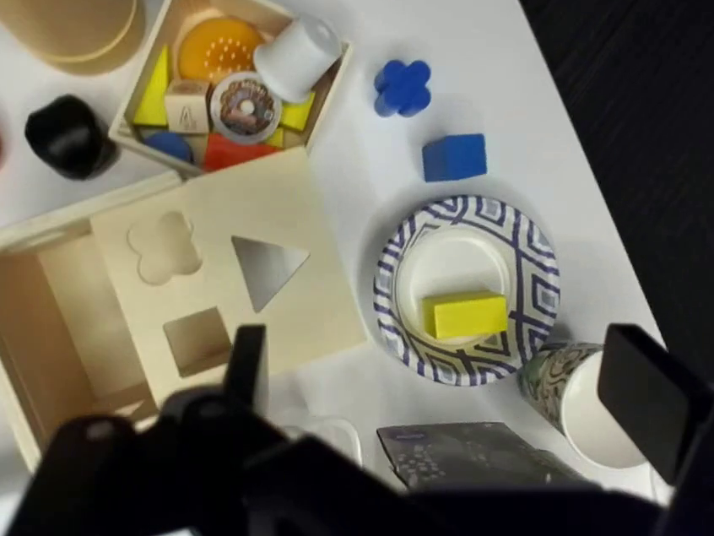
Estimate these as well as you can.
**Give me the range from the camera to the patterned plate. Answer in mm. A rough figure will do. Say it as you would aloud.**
Five hundred eight millimetres

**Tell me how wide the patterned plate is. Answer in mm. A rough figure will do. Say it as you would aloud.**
One hundred fifty-three millimetres

